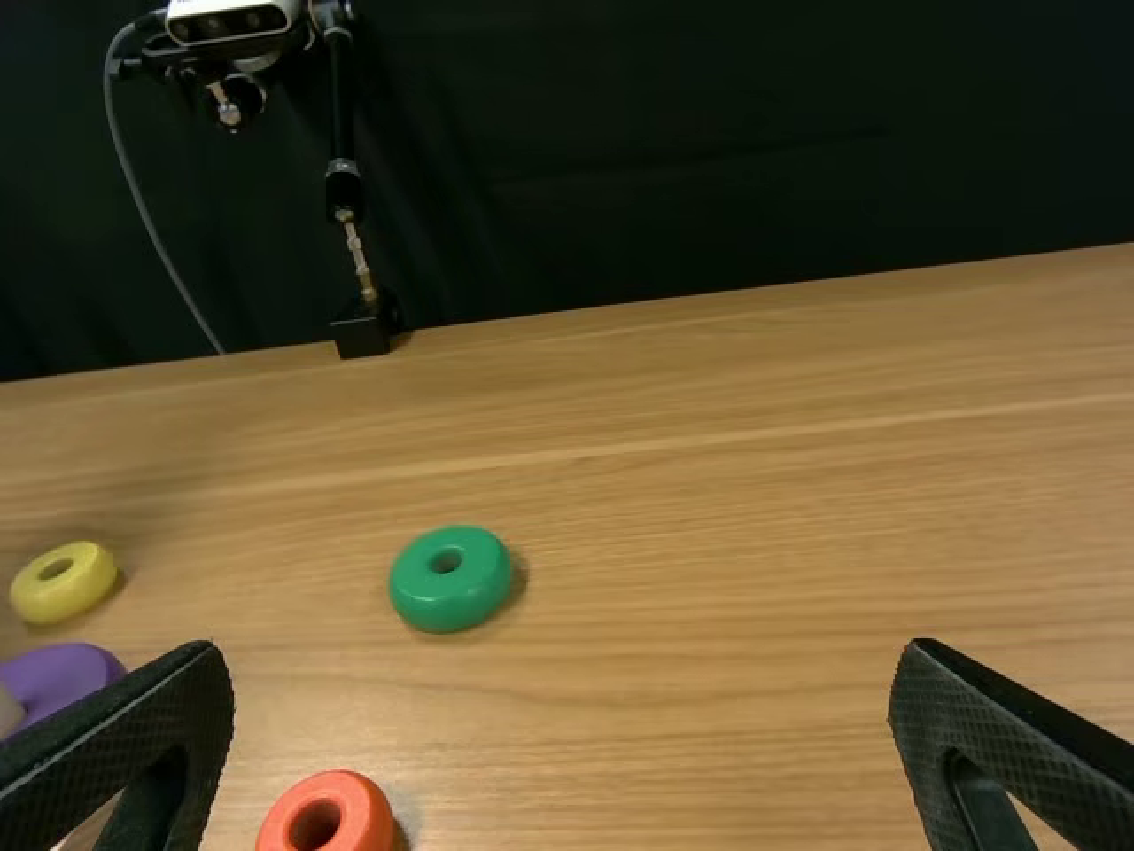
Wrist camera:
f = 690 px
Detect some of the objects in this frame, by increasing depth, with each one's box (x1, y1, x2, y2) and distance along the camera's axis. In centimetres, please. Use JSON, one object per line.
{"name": "red ring", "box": [255, 769, 393, 851], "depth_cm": 22.6}
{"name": "purple ring", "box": [0, 644, 126, 736], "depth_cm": 26.7}
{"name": "green ring", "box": [388, 525, 512, 633], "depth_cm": 31.2}
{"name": "yellow ring", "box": [9, 541, 117, 624], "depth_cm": 35.5}

